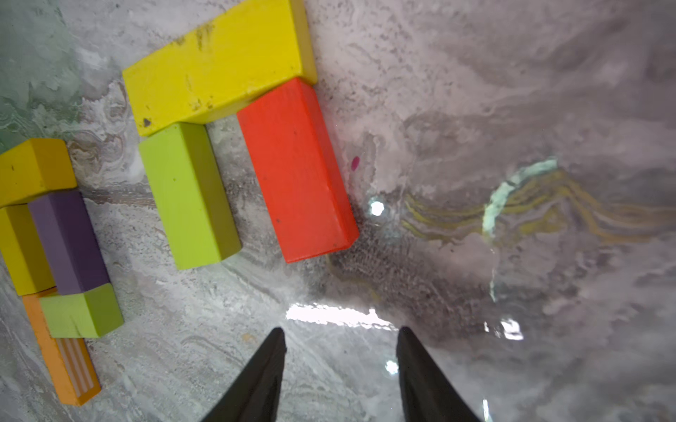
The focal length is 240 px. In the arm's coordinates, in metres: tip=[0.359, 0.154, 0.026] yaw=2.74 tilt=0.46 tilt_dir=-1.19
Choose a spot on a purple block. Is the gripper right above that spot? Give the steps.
Purple block: pixel (60, 214)
Spot straight below the gripper: (349, 321)
Gap right in the image: about -0.183 m
Gap up in the image: about 0.036 m
Image right, in the arm's axes = (cos(yaw), sin(yaw)) = (cos(2.74), sin(2.74)) = (-0.920, 0.391)
Image up, in the arm's axes = (-sin(yaw), cos(yaw)) = (-0.391, -0.920)
Move = gap right * image right + gap up * image up = -0.183 * (-0.920, 0.391) + 0.036 * (-0.391, -0.920) = (0.154, -0.105) m
Goal = tip + move = (0.359, 0.154) + (0.154, -0.105) = (0.513, 0.049) m
Length of the move = sqrt(0.154^2 + (-0.105)^2) = 0.186 m
Lined up (within 0.02 m)? 0.186 >= 0.02, so no
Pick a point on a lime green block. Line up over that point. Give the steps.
Lime green block: pixel (177, 154)
Spot straight below the gripper: (349, 321)
Gap right in the image: about -0.075 m
Gap up in the image: about 0.069 m
Image right, in the arm's axes = (cos(yaw), sin(yaw)) = (cos(2.74), sin(2.74)) = (-0.920, 0.391)
Image up, in the arm's axes = (-sin(yaw), cos(yaw)) = (-0.391, -0.920)
Move = gap right * image right + gap up * image up = -0.075 * (-0.920, 0.391) + 0.069 * (-0.391, -0.920) = (0.042, -0.093) m
Goal = tip + move = (0.359, 0.154) + (0.042, -0.093) = (0.401, 0.061) m
Length of the move = sqrt(0.042^2 + (-0.093)^2) = 0.102 m
Lined up to begin with (within 0.02 m)? 0.102 >= 0.02, so no
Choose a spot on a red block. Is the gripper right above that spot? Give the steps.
Red block: pixel (282, 125)
Spot straight below the gripper: (349, 321)
Gap right in the image: about -0.021 m
Gap up in the image: about 0.078 m
Image right, in the arm's axes = (cos(yaw), sin(yaw)) = (cos(2.74), sin(2.74)) = (-0.920, 0.391)
Image up, in the arm's axes = (-sin(yaw), cos(yaw)) = (-0.391, -0.920)
Move = gap right * image right + gap up * image up = -0.021 * (-0.920, 0.391) + 0.078 * (-0.391, -0.920) = (-0.011, -0.080) m
Goal = tip + move = (0.359, 0.154) + (-0.011, -0.080) = (0.348, 0.074) m
Length of the move = sqrt((-0.011)^2 + (-0.080)^2) = 0.081 m
Lined up (within 0.02 m)? 0.081 >= 0.02, so no
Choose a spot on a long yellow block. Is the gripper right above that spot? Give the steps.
Long yellow block: pixel (247, 51)
Spot straight below the gripper: (349, 321)
Gap right in the image: about -0.035 m
Gap up in the image: about 0.103 m
Image right, in the arm's axes = (cos(yaw), sin(yaw)) = (cos(2.74), sin(2.74)) = (-0.920, 0.391)
Image up, in the arm's axes = (-sin(yaw), cos(yaw)) = (-0.391, -0.920)
Move = gap right * image right + gap up * image up = -0.035 * (-0.920, 0.391) + 0.103 * (-0.391, -0.920) = (-0.008, -0.108) m
Goal = tip + move = (0.359, 0.154) + (-0.008, -0.108) = (0.351, 0.046) m
Length of the move = sqrt((-0.008)^2 + (-0.108)^2) = 0.108 m
Lined up (within 0.02 m)? 0.108 >= 0.02, so no
